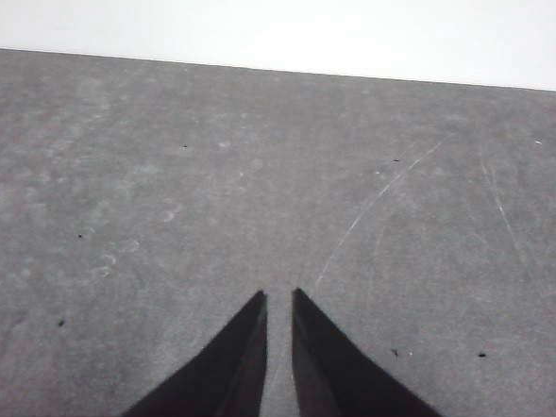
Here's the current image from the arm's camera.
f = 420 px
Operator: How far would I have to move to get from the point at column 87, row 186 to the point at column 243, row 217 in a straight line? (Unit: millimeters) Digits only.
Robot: 140
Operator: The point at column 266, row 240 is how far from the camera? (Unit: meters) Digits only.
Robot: 0.33
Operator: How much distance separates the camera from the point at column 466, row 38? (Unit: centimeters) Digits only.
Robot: 66
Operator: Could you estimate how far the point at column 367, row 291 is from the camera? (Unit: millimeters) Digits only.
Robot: 295
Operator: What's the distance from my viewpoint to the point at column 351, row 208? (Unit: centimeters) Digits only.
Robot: 38
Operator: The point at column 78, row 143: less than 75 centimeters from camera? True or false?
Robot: True.
